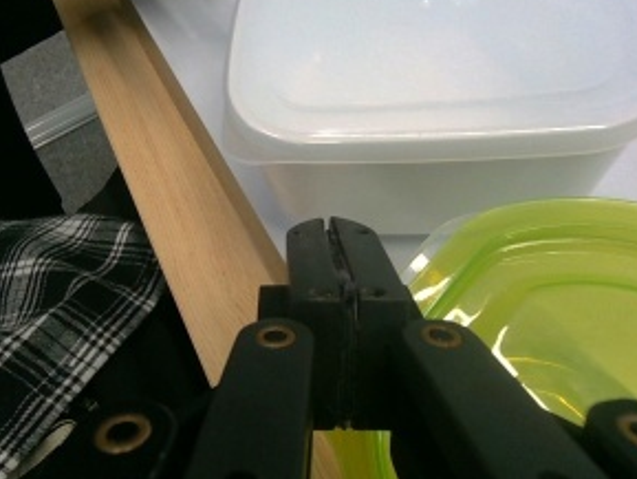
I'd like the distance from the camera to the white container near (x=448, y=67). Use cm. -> 13.7 centimeters
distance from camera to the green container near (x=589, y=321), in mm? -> 143 millimeters
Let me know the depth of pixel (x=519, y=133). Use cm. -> 12.5 centimeters
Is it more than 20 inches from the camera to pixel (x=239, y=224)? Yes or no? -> No
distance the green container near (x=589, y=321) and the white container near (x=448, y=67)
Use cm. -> 8.3 centimeters
